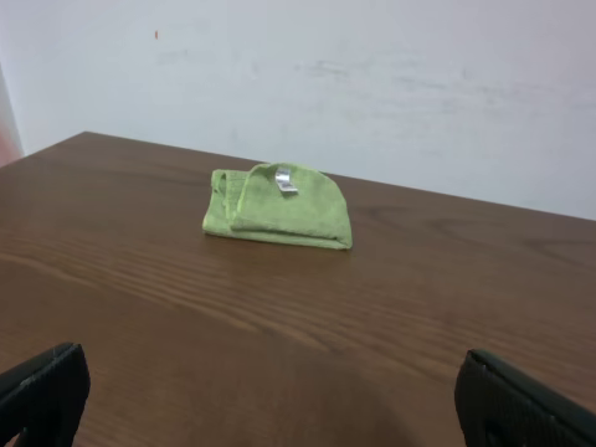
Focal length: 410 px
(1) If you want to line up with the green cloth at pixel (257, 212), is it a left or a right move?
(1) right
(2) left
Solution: 2
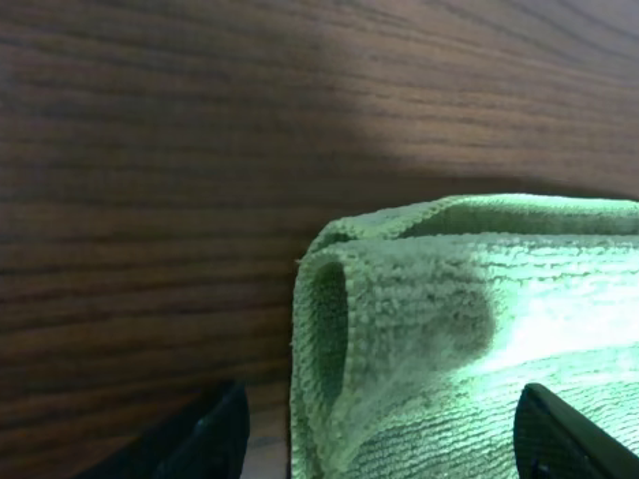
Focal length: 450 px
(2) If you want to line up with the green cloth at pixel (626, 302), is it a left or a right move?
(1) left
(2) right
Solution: 2
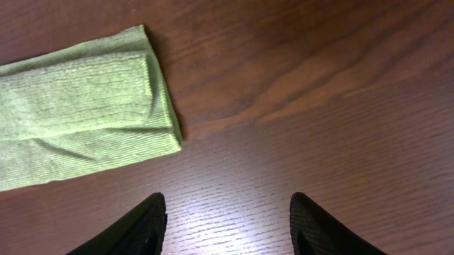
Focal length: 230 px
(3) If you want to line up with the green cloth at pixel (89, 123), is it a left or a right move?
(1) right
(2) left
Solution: 2
